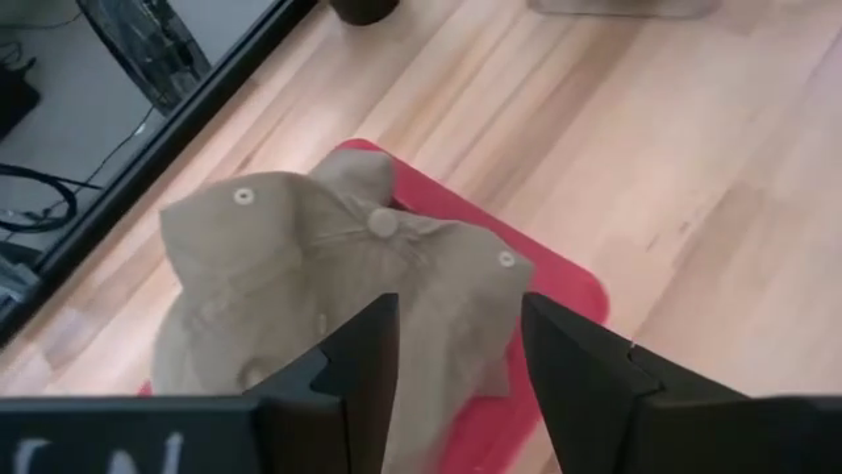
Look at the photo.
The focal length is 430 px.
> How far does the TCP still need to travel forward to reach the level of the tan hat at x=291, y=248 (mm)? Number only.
84
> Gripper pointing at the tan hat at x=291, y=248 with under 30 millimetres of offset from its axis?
Nope
